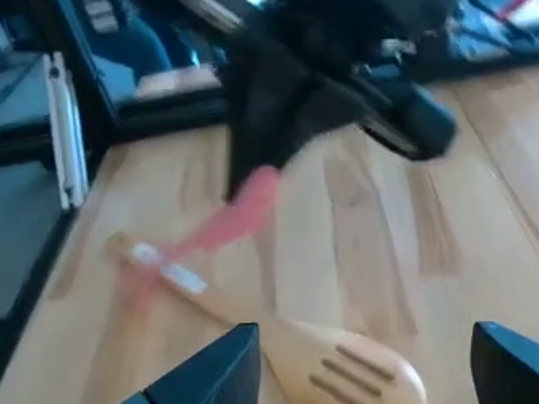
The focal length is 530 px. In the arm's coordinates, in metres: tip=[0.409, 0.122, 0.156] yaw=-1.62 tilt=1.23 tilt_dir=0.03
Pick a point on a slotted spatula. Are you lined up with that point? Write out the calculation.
Slotted spatula: pixel (349, 380)
Spot straight below the gripper: below the image
Error right in the image ≈ -0.033 m
Error up in the image ≈ 0.110 m
Image right, in the arm's axes = (cos(yaw), sin(yaw)) = (cos(-1.62), sin(-1.62)) = (-0.049, -0.999)
Image up, in the arm's axes = (-sin(yaw), cos(yaw)) = (0.999, -0.049)
Move = error right × image right + error up × image up = -0.033 × (-0.049, -0.999) + 0.110 × (0.999, -0.049) = (0.112, 0.028) m
New position = tip + move = (0.409, 0.122) + (0.112, 0.028) = (0.521, 0.150) m
Distance to move = √(0.112² + 0.028²) = 0.115 m
Lined up (within 0.02 m)? 0.115 ≥ 0.02, so no
